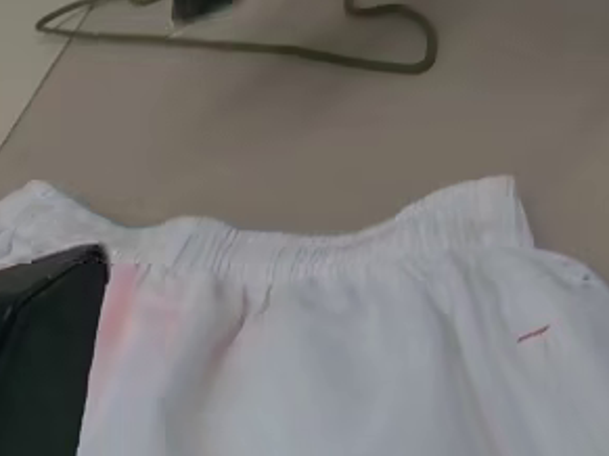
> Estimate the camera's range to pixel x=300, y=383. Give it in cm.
25.4 centimeters from the camera.
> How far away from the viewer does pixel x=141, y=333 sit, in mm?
I'd estimate 290 millimeters.
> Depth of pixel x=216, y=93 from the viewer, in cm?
Roughly 41.6 centimeters.
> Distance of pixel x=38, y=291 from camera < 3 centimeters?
nope
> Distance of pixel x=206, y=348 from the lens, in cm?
About 27.8 centimeters from the camera.
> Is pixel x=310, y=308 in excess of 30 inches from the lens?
nope
